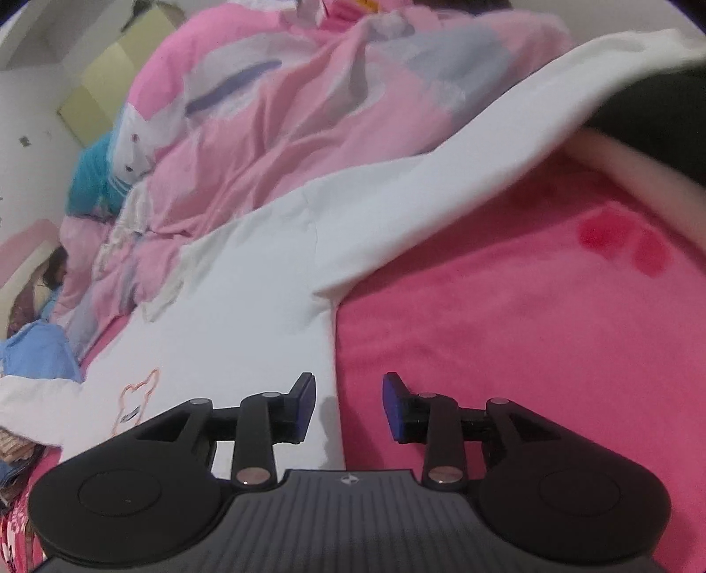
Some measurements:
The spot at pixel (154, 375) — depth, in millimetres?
327
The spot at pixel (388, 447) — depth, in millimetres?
150
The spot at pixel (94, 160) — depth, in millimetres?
676
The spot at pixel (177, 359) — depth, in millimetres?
317
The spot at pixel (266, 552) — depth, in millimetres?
36
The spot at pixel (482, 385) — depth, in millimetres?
146
